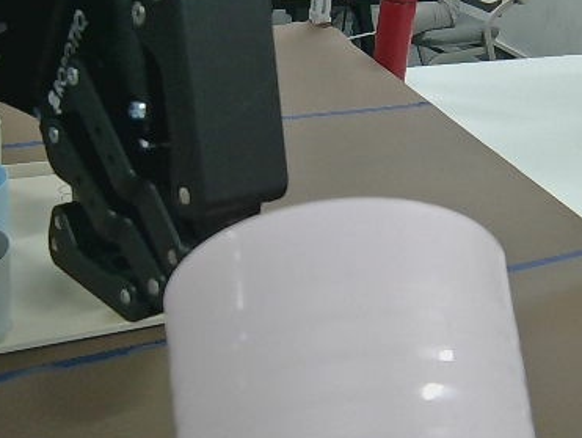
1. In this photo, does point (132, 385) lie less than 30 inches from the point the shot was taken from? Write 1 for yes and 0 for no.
1
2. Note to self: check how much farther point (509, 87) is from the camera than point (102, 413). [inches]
roughly 36.6 inches
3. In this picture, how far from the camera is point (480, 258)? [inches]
roughly 5.4 inches
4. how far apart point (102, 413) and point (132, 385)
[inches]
roughly 1.3 inches
